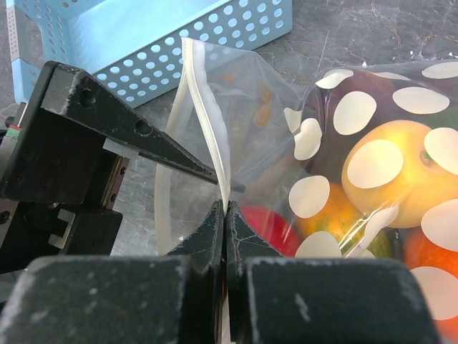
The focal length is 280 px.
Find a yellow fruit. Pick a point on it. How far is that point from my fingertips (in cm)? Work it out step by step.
Where the fingertips would meet: at (225, 204), depth ≈ 14.9 cm
Yellow fruit: at (416, 184), depth ≈ 14.2 cm
Ahead = object depth - fingertip depth = 14.2 - 14.9 = -0.7 cm
Right of the fingertips ≈ 9.8 cm
Down from the fingertips ≈ -1.1 cm
Straight-line distance = sqrt(ahead^2 + right^2 + down^2) = sqrt((-0.7)^2 + 9.8^2 + (-1.1)^2) = 9.9 cm
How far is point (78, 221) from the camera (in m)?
0.155
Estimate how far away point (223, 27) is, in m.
0.258
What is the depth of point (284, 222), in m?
0.186
